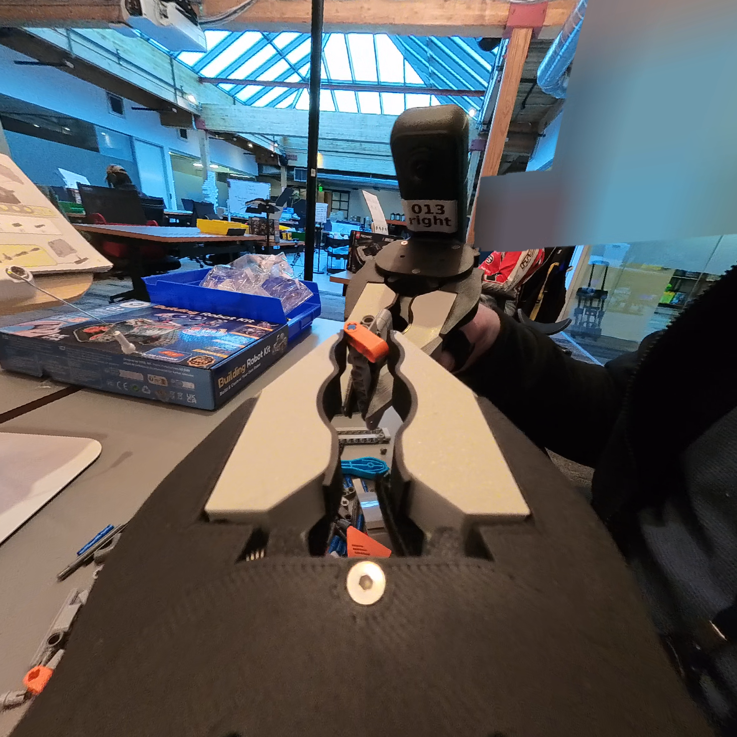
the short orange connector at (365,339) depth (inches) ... 5.2
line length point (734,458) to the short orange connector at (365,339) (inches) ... 9.8
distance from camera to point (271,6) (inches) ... 133.8
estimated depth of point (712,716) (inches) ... 6.5
